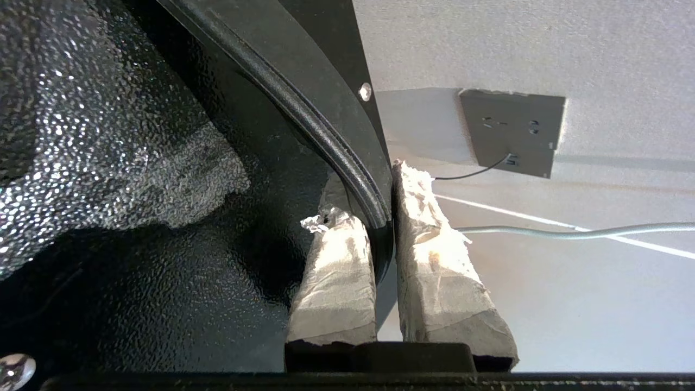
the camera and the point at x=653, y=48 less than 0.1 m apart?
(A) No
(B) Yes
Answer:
A
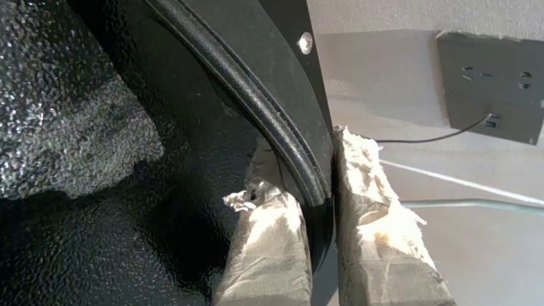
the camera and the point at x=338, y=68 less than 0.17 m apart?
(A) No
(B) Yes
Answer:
A
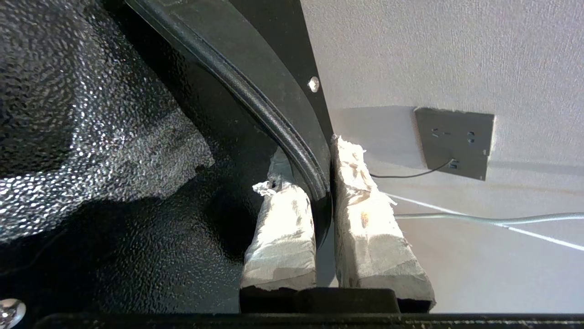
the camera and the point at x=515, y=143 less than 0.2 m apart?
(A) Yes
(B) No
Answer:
B
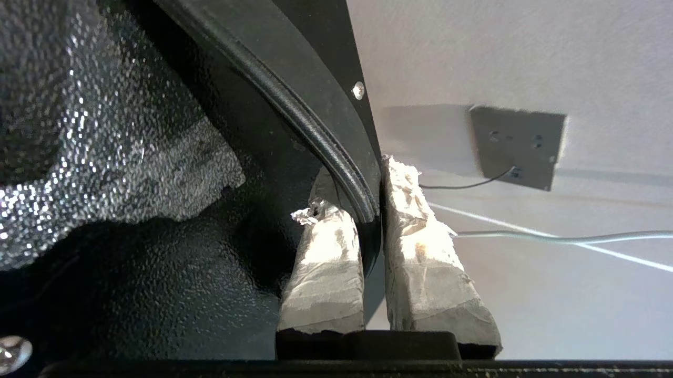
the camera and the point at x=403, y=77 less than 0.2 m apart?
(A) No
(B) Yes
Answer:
A
